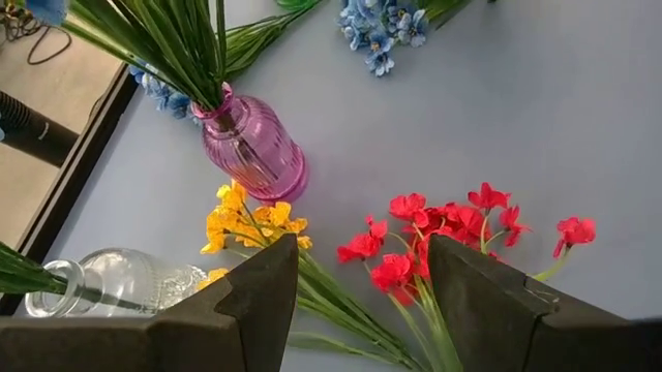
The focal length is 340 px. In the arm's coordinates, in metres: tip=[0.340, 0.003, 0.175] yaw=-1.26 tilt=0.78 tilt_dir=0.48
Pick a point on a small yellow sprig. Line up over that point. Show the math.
Small yellow sprig: pixel (248, 223)
Going straight down, the gripper lands at: (386, 302)
Error right in the picture ~ -0.108 m
Error up in the picture ~ 0.062 m
Picture right, in the arm's axes = (cos(yaw), sin(yaw)) = (cos(-1.26), sin(-1.26)) = (0.306, -0.952)
Picture up, in the arm's axes = (-sin(yaw), cos(yaw)) = (0.952, 0.306)
Move = error right * picture right + error up * picture up = -0.108 * (0.306, -0.952) + 0.062 * (0.952, 0.306) = (0.026, 0.122) m
New position = tip + move = (0.340, 0.003) + (0.026, 0.122) = (0.366, 0.125) m
Distance to move = sqrt(0.026**2 + 0.122**2) = 0.125 m
Already lined up (within 0.02 m)? 0.125 >= 0.02, so no
